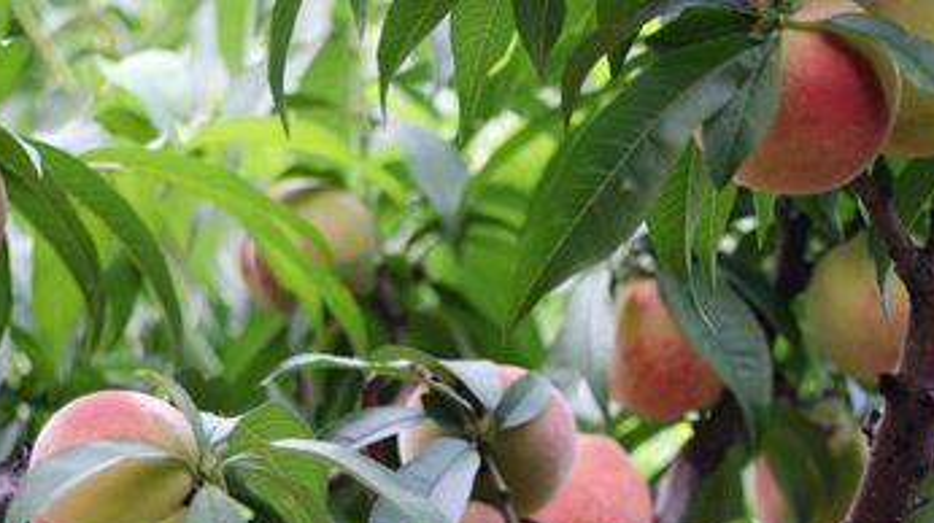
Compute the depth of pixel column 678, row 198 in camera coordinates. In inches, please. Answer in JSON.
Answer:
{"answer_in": 46.3}
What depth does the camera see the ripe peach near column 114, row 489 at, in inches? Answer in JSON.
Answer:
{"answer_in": 44.9}
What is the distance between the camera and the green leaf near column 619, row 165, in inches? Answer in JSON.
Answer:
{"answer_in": 42.4}
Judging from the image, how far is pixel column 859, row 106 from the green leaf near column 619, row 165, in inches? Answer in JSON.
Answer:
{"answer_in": 3.4}
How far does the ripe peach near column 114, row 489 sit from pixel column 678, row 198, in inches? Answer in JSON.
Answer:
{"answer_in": 9.1}
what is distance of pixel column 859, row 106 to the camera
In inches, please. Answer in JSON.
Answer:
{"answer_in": 43.1}
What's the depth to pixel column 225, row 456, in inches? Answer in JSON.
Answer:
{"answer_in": 45.3}
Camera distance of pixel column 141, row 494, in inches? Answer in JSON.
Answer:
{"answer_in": 44.9}
